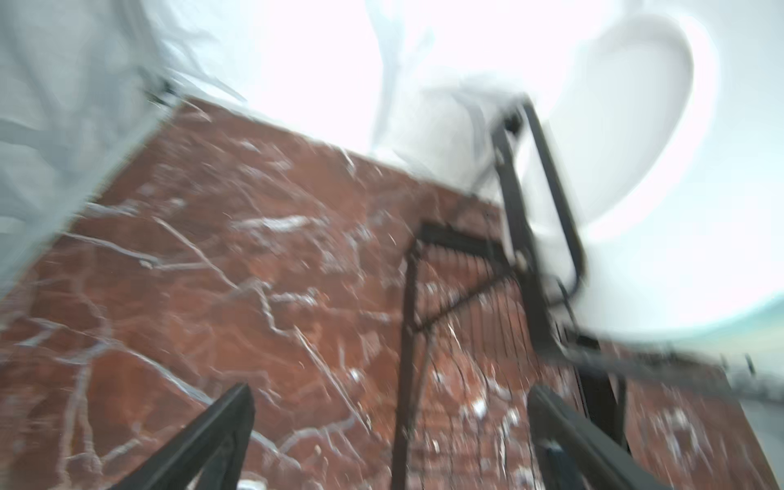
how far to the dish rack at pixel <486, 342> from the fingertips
I'd put it at 37 cm.
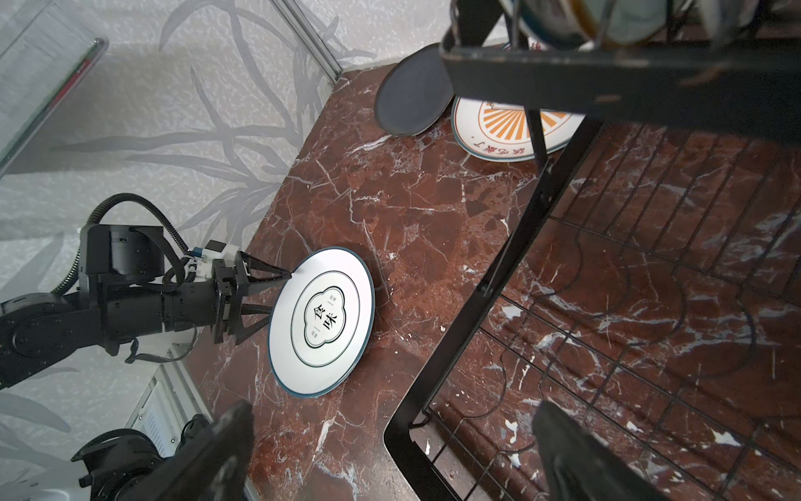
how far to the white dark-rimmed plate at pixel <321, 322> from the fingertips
I'd put it at 34 cm.
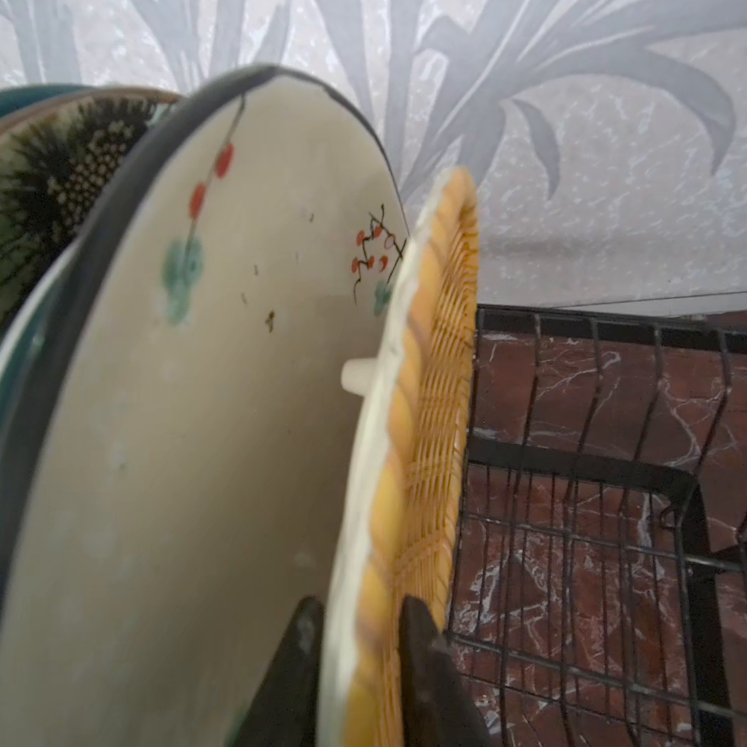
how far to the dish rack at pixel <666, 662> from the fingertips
I'd put it at 36 cm.
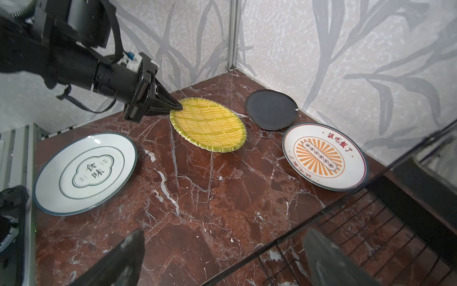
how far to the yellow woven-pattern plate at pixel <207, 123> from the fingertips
I'd put it at 31 cm.
